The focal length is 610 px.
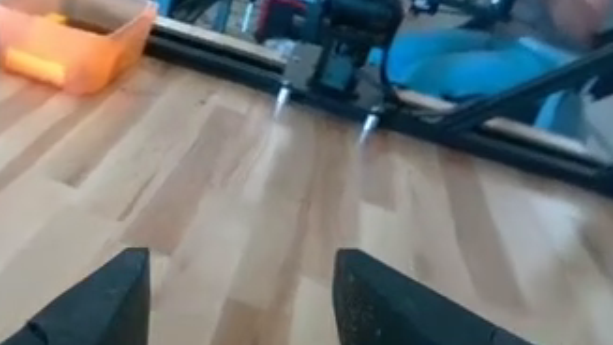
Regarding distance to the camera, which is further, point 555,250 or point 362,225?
point 555,250

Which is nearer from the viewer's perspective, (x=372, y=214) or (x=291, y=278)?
(x=291, y=278)

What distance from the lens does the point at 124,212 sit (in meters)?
0.426

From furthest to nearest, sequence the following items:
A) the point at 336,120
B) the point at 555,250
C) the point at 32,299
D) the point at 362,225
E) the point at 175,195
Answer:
the point at 336,120
the point at 555,250
the point at 362,225
the point at 175,195
the point at 32,299

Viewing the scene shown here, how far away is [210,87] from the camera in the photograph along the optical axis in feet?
2.265

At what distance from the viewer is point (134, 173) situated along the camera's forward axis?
0.478 metres

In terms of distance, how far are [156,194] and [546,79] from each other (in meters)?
0.463

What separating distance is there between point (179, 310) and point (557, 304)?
1.006 ft

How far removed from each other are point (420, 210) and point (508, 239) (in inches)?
3.19

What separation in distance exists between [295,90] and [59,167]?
0.339 metres

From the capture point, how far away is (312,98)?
72.6 centimetres

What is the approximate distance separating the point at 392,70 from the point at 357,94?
0.205ft

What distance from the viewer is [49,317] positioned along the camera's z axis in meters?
0.072

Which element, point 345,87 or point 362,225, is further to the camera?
point 345,87

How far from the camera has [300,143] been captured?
63.1cm

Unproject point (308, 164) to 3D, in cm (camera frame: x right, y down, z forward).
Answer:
(-0.1, -0.8, 59.2)

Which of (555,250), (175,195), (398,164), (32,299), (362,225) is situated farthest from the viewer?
(398,164)

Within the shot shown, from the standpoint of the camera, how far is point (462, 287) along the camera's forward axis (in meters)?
0.484

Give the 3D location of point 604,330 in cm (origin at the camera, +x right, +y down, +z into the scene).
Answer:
(21.8, 11.8, 49.6)

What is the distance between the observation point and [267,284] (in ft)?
1.340

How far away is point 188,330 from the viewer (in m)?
0.346

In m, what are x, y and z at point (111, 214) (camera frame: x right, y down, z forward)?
(-0.139, 0.030, 0.418)

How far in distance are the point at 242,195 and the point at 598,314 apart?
0.292 m
